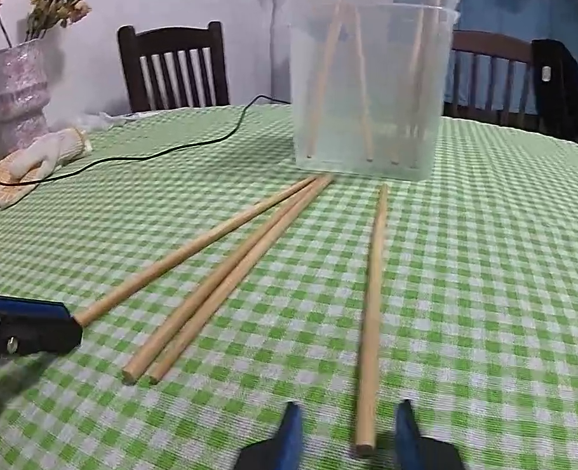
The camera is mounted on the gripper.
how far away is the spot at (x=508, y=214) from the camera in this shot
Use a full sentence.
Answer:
The range from the camera to the spot at (x=508, y=214) is 10.5 in.
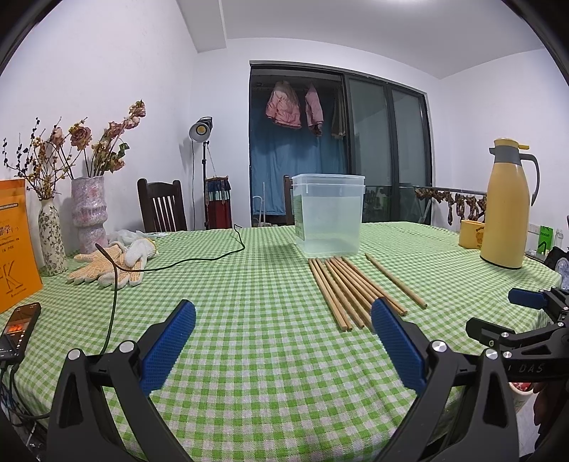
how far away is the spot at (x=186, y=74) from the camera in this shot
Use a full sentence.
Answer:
The range from the camera to the spot at (x=186, y=74) is 56.5 in.
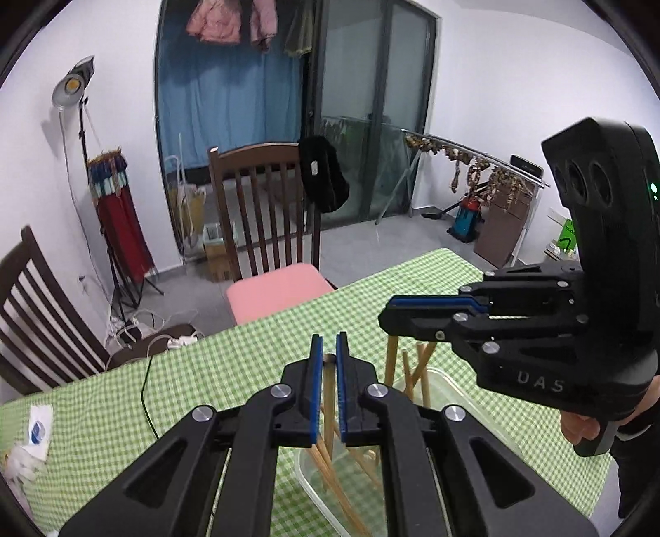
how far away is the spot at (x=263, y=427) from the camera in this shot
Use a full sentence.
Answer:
The range from the camera to the spot at (x=263, y=427) is 2.5 in.
